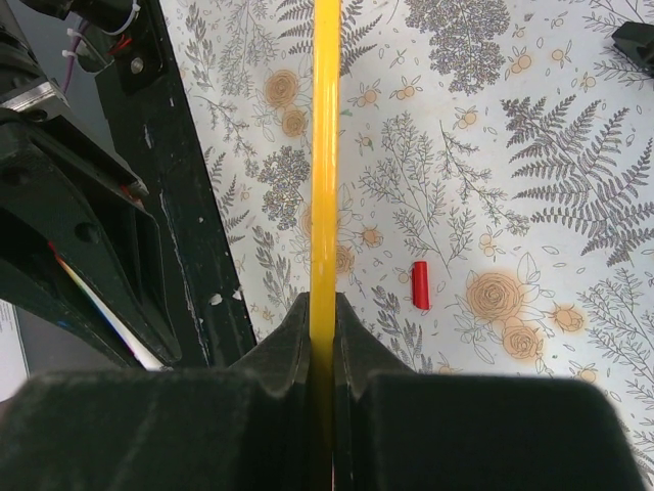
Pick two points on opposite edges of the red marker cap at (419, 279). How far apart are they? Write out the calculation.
Real span ≈ 4.2 cm
Edge pixels: (419, 261), (421, 309)
Apparent span = √((421 - 419)² + (309 - 261)²) = 48 px
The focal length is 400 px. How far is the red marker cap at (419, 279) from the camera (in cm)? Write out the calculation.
Distance = focal length · real span / apparent span = 400 · 4.2 / 48 = 35.0 cm
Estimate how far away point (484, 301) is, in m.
0.335
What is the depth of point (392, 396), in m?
0.033
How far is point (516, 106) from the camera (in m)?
0.329
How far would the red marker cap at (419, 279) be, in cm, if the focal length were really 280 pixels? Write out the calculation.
Distance = focal length · real span / apparent span = 280 · 4.2 / 48 = 24.5 cm
